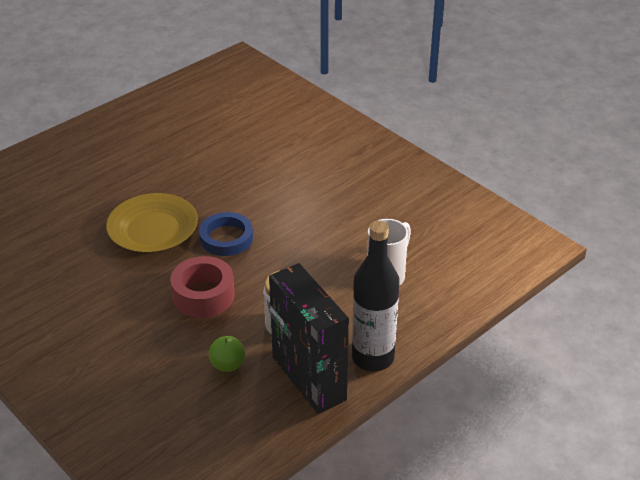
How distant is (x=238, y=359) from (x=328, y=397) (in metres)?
0.174

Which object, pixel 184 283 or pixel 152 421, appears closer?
pixel 152 421

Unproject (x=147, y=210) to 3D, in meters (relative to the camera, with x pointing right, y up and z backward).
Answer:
(-0.354, 0.060, -2.165)

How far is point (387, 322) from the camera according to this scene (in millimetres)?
1770

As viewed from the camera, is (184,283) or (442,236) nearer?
(184,283)

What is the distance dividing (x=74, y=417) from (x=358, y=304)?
51.2cm

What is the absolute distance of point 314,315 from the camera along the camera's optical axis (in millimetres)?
1665

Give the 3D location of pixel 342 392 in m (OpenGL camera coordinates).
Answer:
(0.038, -0.256, -1.773)

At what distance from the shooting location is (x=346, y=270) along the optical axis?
6.686 ft

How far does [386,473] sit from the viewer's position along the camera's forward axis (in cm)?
243.5

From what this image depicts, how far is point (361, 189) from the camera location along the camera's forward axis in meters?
2.226

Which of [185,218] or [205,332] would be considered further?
[185,218]

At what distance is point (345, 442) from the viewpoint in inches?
98.51

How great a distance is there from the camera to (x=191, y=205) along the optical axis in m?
2.151

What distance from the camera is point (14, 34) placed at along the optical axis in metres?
3.917

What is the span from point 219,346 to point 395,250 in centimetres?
37.2

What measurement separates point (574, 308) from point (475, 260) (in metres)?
0.878

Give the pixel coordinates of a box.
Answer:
[309,337]
